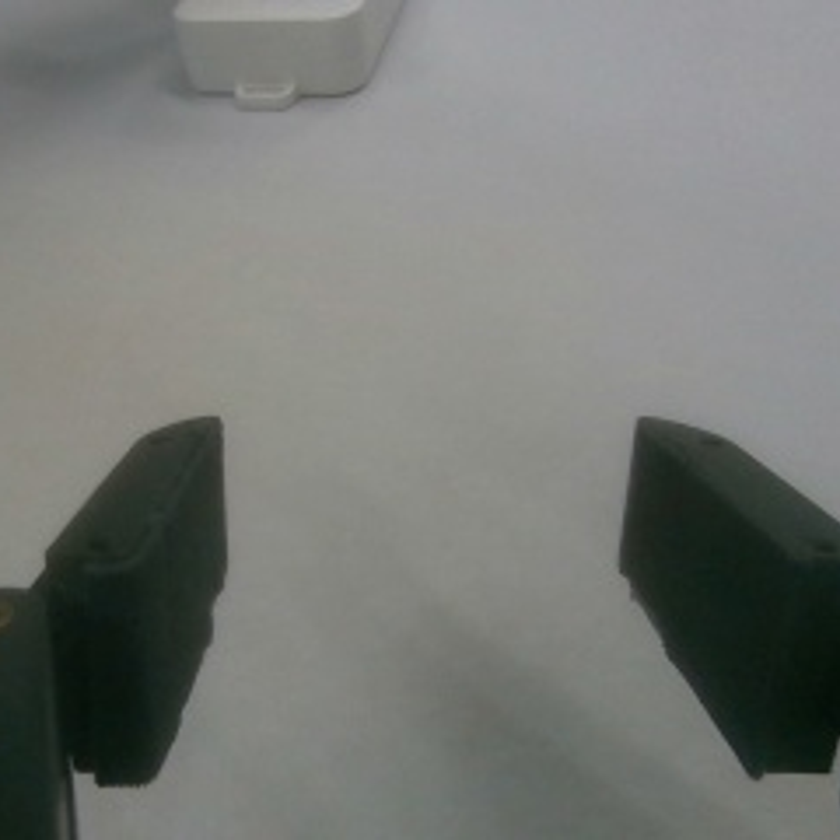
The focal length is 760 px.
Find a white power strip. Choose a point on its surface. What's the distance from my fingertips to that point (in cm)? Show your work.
Where the fingertips would meet: at (419, 463), depth ≈ 11.2 cm
White power strip: at (271, 50), depth ≈ 26.8 cm
Ahead = object depth - fingertip depth = 26.8 - 11.2 = 15.6 cm
Right of the fingertips ≈ -4.0 cm
Down from the fingertips ≈ -13.7 cm
Straight-line distance = sqrt(ahead^2 + right^2 + down^2) = sqrt(15.6^2 + (-4.0)^2 + (-13.7)^2) = 21.1 cm
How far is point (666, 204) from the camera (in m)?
0.221
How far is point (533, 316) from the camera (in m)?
0.197
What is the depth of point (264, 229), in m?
0.229
